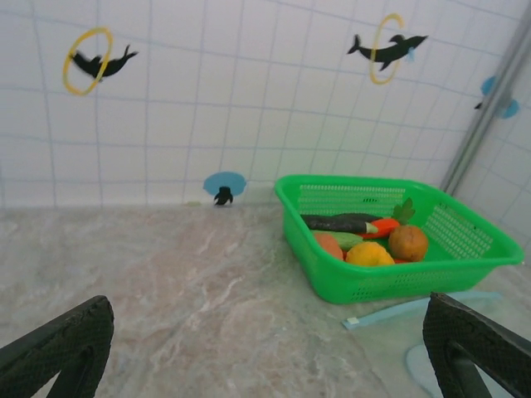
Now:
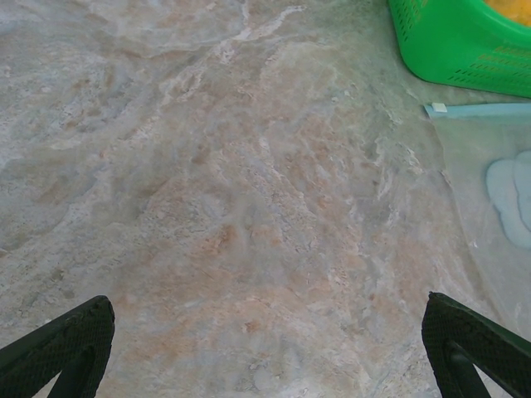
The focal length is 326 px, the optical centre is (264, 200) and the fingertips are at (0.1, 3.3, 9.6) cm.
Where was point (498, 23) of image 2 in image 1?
[353, 270]
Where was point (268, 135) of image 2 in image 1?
[233, 376]
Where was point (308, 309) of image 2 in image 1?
out of view
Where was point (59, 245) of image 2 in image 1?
out of view
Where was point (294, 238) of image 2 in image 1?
out of view
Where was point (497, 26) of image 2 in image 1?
[353, 271]
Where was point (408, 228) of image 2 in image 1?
out of view
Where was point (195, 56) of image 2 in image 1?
[174, 330]
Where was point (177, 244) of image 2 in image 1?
out of view
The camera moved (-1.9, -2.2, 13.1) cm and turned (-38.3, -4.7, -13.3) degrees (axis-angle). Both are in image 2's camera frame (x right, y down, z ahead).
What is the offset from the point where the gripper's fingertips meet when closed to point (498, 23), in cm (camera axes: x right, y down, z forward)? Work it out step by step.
In image 1: (353, 270)
Lens distortion: small
Corrected for the turn = (353, 270) rotated by (38.3, 4.7, 13.3) degrees = (397, 66)
Shift in x = 397 - 498 = -101 px
Pixels from centre = 397 - 264 = 133 px
Depth = (focal length * move right - pixels from centre * move ahead) / shift = (326 * (-1.9) - 133 * 13.1) / (-101) = (-619.4 - 1742.3) / (-101) = -2361.7 / (-101) = 23.4 cm
Right of the camera: about 17.0 cm
Down from the camera: about -12.9 cm
Offset = (right, down, depth) - fingertips = (17.0, -12.9, 23.4) - (0.1, 3.3, 9.6) = (16.9, -16.2, 13.8) cm
Between the fingers? no
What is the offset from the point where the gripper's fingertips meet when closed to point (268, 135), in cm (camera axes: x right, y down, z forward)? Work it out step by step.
In image 1: (233, 376)
Lens distortion: small
Corrected for the turn = (233, 376) rotated by (38.3, 4.7, 13.3) degrees = (251, 137)
Shift in x = 251 - 268 = -17 px
Pixels from centre = 251 - 264 = -13 px
Depth = (focal length * move right - pixels from centre * move ahead) / shift = (326 * (-1.9) - (-13) * 13.1) / (-17) = (-619.4 - (-170.3)) / (-17) = -449.1 / (-17) = 26.4 cm
Right of the camera = (x - centre x) * depth / focal length = (268 - 264) * 26.4 / 326 = 0.3 cm
Down from the camera = (y - centre y) * depth / focal length = (135 - 200) * 26.4 / 326 = -5.3 cm
Offset = (right, down, depth) - fingertips = (0.3, -5.3, 26.4) - (0.1, 3.3, 9.6) = (0.2, -8.6, 16.8) cm
Between the fingers? no
